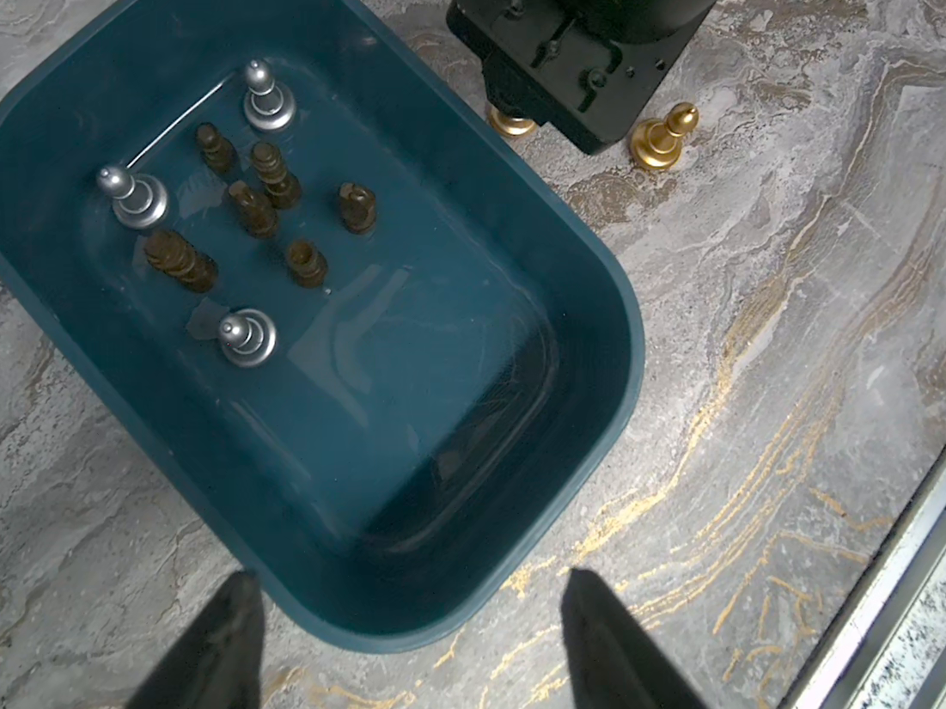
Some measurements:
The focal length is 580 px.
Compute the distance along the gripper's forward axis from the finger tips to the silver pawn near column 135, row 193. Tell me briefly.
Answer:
Estimated 0.183 meters.
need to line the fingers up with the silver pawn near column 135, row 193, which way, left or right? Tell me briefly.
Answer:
Should be left.
